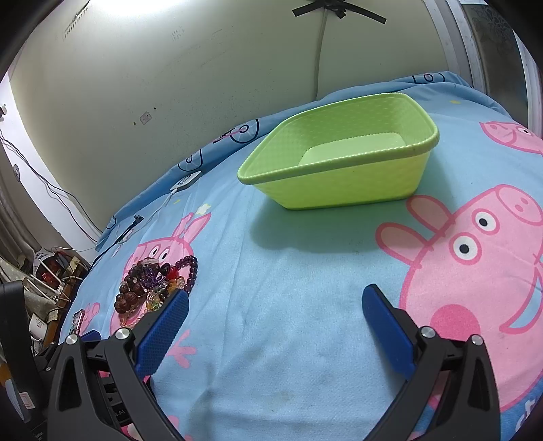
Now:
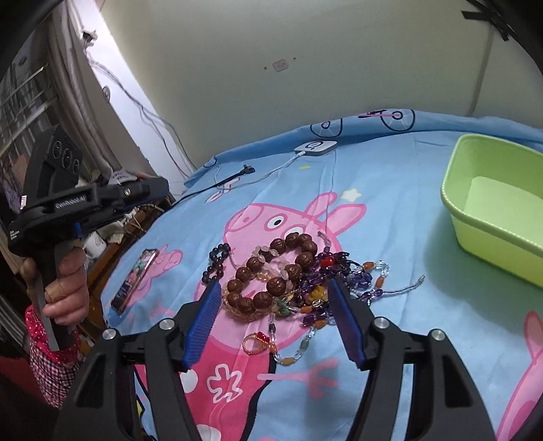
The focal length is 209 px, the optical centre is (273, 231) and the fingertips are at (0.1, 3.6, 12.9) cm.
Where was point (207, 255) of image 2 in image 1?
[113, 297]
